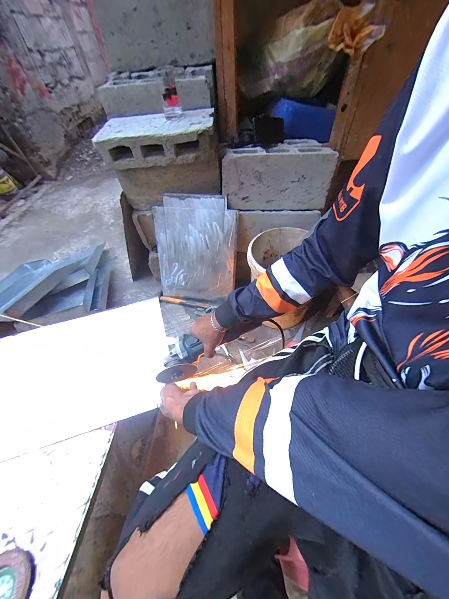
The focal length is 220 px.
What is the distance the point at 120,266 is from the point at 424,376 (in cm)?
143.4

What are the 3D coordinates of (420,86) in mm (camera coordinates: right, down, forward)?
(148, -162, 169)

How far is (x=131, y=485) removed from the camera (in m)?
0.685

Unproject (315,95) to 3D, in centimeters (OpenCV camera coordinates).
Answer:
(35.6, -80.8, 87.5)

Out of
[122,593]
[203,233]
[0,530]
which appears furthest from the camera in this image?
[203,233]

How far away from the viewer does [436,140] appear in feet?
0.582

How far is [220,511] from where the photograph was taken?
0.800ft

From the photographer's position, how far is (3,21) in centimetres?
148.7

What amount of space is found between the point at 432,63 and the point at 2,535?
2.803 feet

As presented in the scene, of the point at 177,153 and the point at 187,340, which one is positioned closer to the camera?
the point at 187,340

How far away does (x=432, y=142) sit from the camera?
0.178 meters

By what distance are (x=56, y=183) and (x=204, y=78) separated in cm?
197.0

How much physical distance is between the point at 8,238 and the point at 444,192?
7.184 ft

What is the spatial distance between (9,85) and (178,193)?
203.8 centimetres

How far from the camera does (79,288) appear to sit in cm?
107.6

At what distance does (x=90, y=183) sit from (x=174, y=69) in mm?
1749

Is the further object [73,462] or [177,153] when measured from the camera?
[177,153]

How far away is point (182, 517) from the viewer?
0.246 m

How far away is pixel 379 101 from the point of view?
82.6 centimetres

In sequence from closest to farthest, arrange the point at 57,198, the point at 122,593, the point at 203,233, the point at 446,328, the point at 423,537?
1. the point at 423,537
2. the point at 446,328
3. the point at 122,593
4. the point at 203,233
5. the point at 57,198

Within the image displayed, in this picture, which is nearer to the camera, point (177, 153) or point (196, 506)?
point (196, 506)

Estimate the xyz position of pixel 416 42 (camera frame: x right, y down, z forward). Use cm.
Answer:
(60.5, -81.0, 70.3)

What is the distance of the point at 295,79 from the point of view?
0.787 metres
